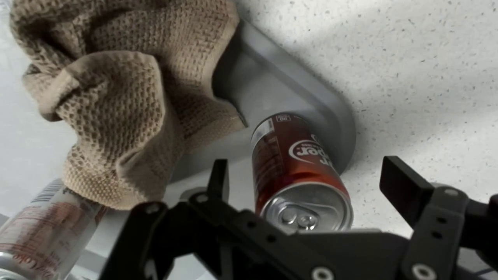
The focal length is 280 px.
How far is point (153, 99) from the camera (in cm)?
20.6
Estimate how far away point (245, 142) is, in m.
0.254
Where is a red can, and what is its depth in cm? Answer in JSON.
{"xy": [303, 203], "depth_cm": 15.9}
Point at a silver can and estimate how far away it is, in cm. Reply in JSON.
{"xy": [45, 235], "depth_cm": 19.4}
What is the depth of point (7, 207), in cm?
27.6
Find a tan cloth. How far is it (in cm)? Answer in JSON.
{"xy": [123, 53], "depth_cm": 18.0}
